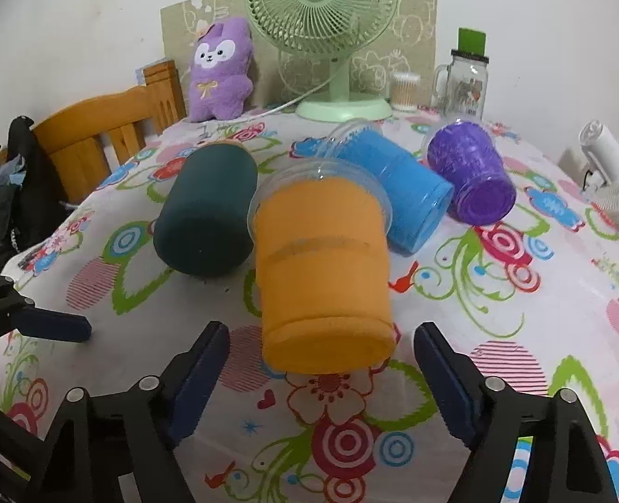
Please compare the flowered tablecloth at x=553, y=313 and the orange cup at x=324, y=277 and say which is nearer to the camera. The nearer one is the orange cup.
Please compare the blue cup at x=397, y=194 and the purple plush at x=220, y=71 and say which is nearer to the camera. The nearer one is the blue cup.
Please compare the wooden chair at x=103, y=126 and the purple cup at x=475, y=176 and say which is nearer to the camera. The nearer one is the purple cup.
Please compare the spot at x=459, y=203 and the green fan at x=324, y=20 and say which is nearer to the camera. The nearer one is the spot at x=459, y=203.
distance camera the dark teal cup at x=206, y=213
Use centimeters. Roughly 15.1cm.
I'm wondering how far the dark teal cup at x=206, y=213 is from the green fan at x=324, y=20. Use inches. Looks like 12.9in.
